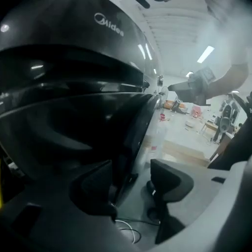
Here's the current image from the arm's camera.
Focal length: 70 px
Q: how far away is point x=195, y=139 from the camera in this shot
In m, please. Number only.
A: 1.77
Q: Camera-to-point x=200, y=126 range? In m, please. Number only.
A: 2.81
Q: Need depth of point x=181, y=143 from the camera. In m, please. Number only.
A: 1.51
Q: When you look at this picture and think about how far things are from the camera, which would you say is nearer, point x=187, y=109 or point x=182, y=132?
A: point x=182, y=132
Q: how far is point x=169, y=111 from point x=200, y=126 in real life
In m, please. Number only.
A: 2.19
Q: How far does point x=172, y=100 lie from the point of view of this shot? In m, please. Number only.
A: 4.85
Q: Quick one: depth of point x=169, y=111? In m, please. Number only.
A: 4.50
